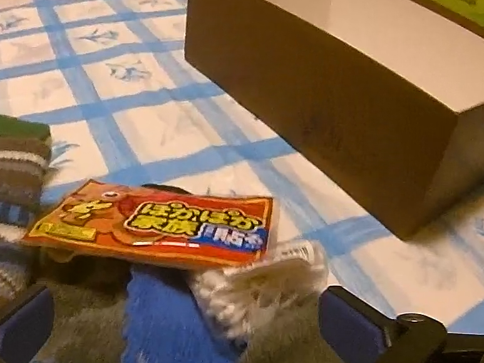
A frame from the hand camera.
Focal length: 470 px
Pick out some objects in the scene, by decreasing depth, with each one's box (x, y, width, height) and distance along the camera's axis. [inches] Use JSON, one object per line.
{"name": "orange heat pack packet", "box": [22, 179, 251, 91], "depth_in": 10.8}
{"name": "white cotton swab bundle", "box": [188, 241, 141, 103], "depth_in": 8.7}

